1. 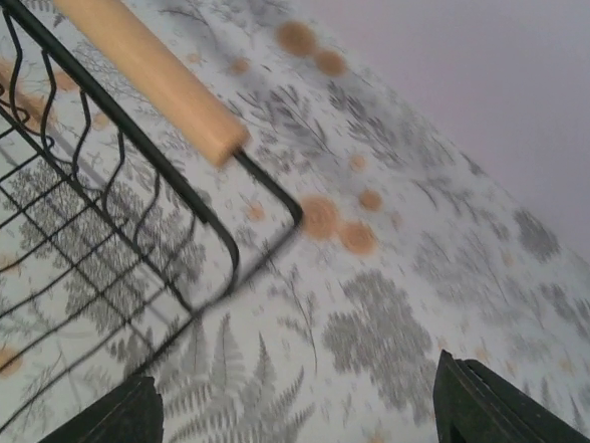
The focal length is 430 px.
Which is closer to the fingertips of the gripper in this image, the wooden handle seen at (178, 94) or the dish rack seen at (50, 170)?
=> The wooden handle
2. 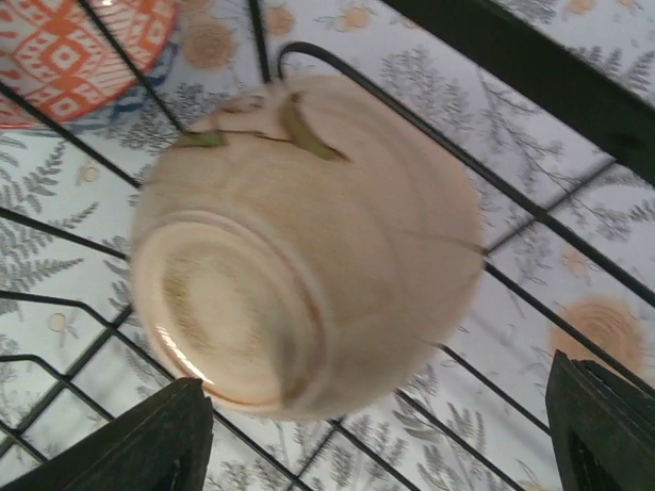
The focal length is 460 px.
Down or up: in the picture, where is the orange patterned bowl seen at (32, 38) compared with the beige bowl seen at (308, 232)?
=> Up
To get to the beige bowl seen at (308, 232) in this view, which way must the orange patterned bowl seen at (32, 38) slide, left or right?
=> Right
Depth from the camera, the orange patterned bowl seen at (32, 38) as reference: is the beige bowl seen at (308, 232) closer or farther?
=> Closer
